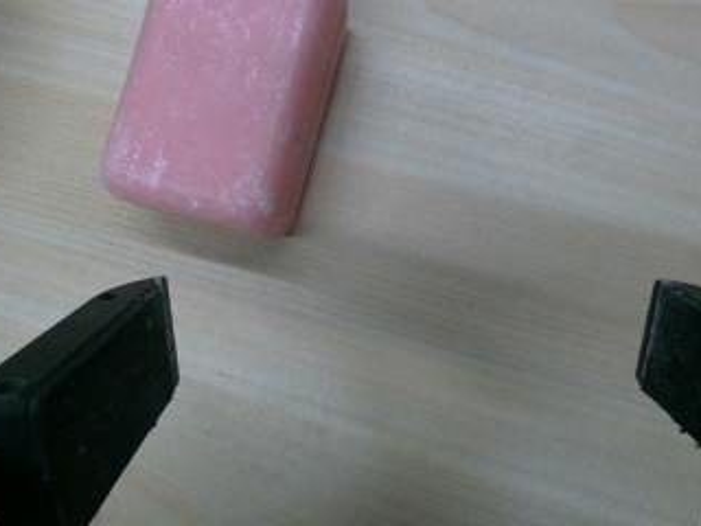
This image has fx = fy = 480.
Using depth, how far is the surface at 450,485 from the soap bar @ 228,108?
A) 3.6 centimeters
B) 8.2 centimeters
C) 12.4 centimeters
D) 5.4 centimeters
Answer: C
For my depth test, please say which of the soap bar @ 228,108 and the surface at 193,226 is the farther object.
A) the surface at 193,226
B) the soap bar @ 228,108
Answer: A
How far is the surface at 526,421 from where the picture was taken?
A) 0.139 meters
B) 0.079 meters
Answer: A
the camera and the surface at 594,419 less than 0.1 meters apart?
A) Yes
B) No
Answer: B
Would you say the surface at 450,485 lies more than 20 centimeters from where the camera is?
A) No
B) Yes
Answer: A
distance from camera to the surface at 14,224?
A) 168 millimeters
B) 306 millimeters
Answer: A
